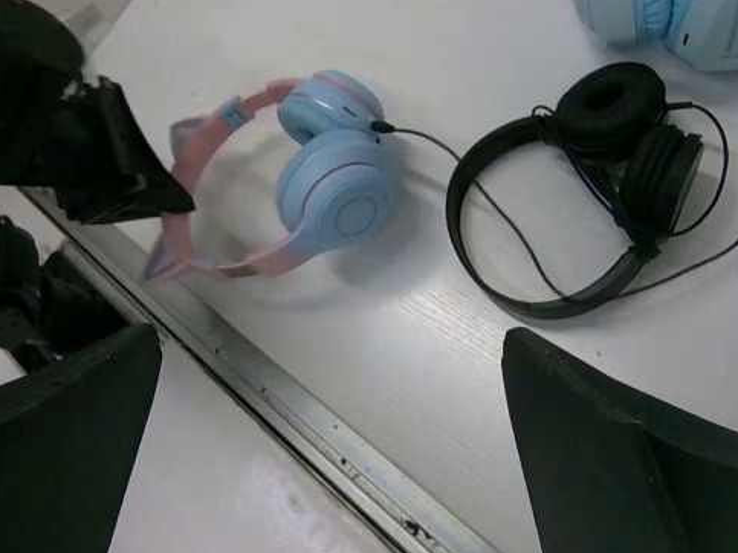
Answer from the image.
Operator: distance from camera to the spot at (634, 223) (cm)?
Robot: 35.7
Operator: Estimate the camera's range to the spot at (618, 481). Answer in cm.
Robot: 8.7
Operator: how far away is the spot at (390, 139) from the camera in this shot
Answer in cm.
Robot: 50.4
Operator: Is it the case that the spot at (341, 155) lies farther from the camera than the spot at (8, 462)?
Robot: yes
Operator: Distance of the spot at (350, 394) from the lens (cm)?
Robot: 44.2
Operator: Work out how far the spot at (645, 29) is from the camera's viewpoint. Answer in cm.
Robot: 37.7
Operator: Distance between the spot at (8, 462) and the spot at (634, 223) please
Answer in cm.
Robot: 34.9
